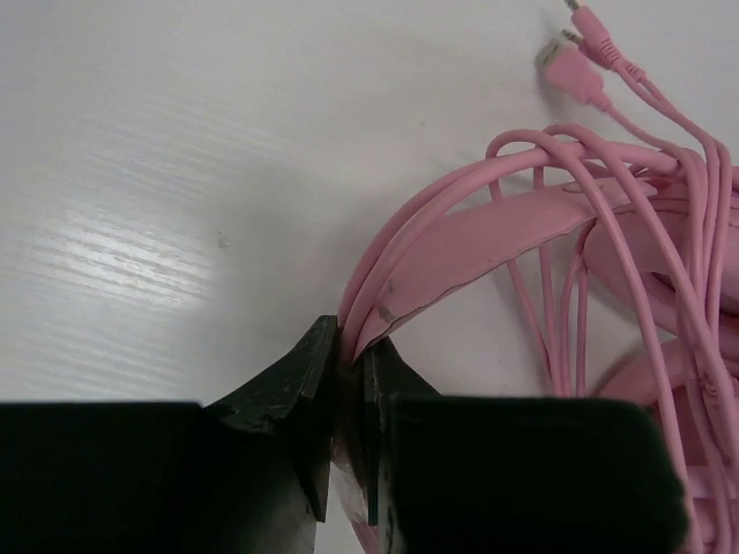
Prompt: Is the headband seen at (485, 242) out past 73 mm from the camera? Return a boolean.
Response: True

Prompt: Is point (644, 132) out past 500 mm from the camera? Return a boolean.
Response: False

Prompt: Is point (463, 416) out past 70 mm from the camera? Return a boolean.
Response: False

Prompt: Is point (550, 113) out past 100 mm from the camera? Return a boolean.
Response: True

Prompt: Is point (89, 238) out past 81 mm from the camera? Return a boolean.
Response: True

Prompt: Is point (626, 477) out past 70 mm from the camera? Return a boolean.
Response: False

